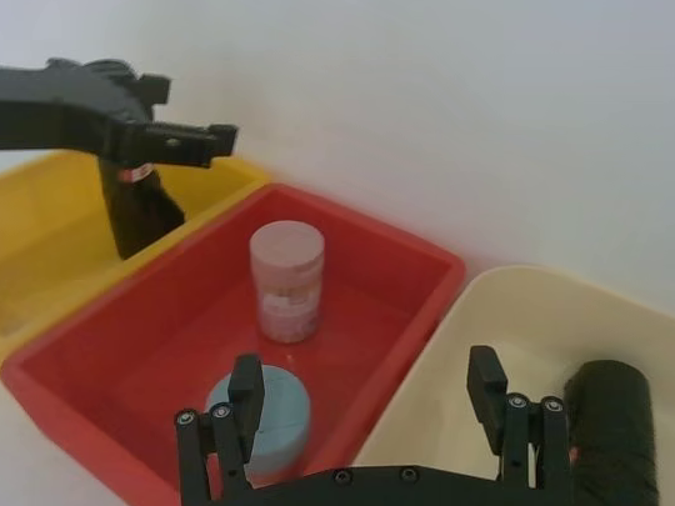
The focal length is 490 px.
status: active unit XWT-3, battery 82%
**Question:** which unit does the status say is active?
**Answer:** the active unit is XWT-3.

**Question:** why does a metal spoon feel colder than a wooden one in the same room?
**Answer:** metal conducts heat away from your hand faster than wood does, so it feels colder.

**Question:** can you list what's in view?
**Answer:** there are yellow, red and cream bins, a pinkish jar, a round container with a blue-grey top, two dark rolled-looking objects, a black gripper and another black robot arm.

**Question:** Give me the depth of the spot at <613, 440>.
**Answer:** roughly 0.280 metres

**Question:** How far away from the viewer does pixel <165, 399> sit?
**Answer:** roughly 0.326 metres

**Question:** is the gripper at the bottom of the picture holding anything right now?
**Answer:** no, it looks empty

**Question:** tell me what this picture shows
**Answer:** a black gripper reaches over a row of colored bins holding a few containers and dark objects, with another robot arm at the upper left and a pale wall behind.

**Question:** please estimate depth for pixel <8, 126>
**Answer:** roughly 0.220 metres

